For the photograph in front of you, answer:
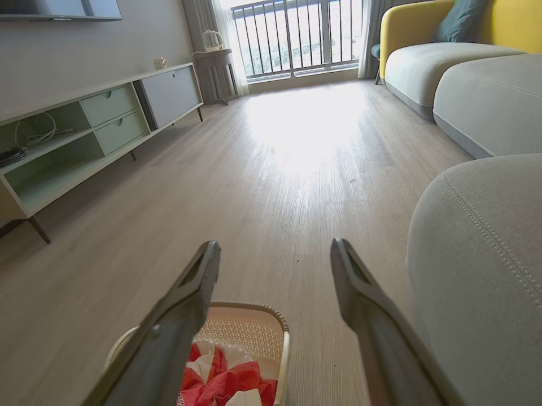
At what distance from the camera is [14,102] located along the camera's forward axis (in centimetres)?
140.3

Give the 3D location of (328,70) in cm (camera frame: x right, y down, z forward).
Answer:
(72.7, -166.3, 347.2)

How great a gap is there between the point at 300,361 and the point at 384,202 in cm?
65.9

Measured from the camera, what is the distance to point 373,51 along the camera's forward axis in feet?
9.838

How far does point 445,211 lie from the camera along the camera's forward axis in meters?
0.411

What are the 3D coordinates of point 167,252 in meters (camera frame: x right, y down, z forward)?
(-0.365, 0.176, 0.990)

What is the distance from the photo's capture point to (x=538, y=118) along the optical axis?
743mm

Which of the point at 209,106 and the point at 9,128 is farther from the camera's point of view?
the point at 209,106

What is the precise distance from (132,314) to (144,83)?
1502 mm

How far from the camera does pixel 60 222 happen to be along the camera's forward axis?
52.95 inches

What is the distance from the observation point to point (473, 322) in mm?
318

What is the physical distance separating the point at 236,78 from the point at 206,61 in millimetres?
422

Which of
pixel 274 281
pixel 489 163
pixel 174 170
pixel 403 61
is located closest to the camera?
pixel 489 163

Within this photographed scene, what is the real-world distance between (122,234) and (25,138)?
70.4 cm

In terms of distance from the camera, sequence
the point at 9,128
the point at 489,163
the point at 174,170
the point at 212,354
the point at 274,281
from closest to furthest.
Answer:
the point at 489,163 < the point at 212,354 < the point at 274,281 < the point at 9,128 < the point at 174,170

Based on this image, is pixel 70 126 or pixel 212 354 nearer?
pixel 212 354

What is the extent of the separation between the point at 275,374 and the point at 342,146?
128.4 cm

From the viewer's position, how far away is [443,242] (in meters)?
0.401

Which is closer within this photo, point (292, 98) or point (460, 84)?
point (460, 84)

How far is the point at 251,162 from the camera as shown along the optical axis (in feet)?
5.218

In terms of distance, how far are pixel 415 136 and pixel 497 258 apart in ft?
4.509

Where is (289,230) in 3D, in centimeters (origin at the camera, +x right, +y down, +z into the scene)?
(6.6, 9.8, 97.6)

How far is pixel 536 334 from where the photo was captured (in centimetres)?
23.8
